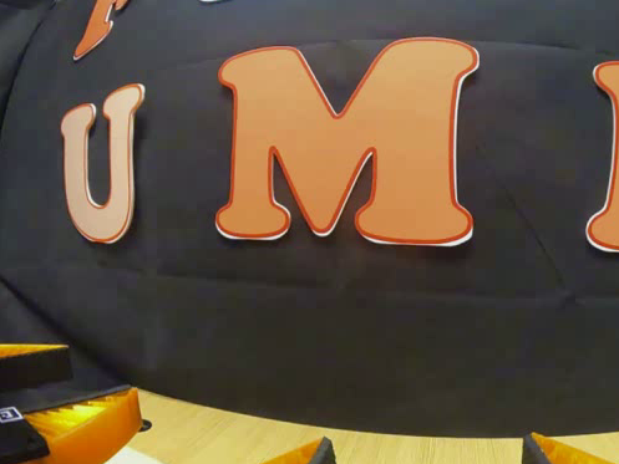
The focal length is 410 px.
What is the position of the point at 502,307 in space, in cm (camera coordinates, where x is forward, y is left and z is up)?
(46.0, -24.4, -10.9)

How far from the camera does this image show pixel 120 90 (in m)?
0.63

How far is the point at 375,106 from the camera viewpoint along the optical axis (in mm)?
470

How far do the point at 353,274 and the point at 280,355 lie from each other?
19.9 cm

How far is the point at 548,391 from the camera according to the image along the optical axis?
46.3 cm

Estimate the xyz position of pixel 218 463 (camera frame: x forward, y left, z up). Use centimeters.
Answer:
(52.1, 17.0, -39.4)

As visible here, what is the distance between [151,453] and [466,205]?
65.4 cm

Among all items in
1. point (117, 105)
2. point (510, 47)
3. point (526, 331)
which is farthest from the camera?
point (117, 105)

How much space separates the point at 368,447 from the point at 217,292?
363mm

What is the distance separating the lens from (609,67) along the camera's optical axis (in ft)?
1.17

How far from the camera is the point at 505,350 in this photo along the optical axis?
0.47m

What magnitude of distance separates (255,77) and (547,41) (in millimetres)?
388

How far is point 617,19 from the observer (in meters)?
0.34

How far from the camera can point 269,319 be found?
583 millimetres

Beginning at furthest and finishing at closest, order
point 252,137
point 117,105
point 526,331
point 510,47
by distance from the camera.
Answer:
point 117,105, point 252,137, point 526,331, point 510,47

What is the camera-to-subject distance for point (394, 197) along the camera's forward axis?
0.48 metres

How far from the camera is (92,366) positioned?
2.513 feet

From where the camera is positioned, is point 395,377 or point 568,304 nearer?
point 568,304

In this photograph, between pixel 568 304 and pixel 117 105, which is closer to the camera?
pixel 568 304

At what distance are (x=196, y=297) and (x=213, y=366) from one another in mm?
144

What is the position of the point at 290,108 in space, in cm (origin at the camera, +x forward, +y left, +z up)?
(51.0, 3.2, 18.3)

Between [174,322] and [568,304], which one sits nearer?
[568,304]

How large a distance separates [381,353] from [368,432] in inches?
7.51
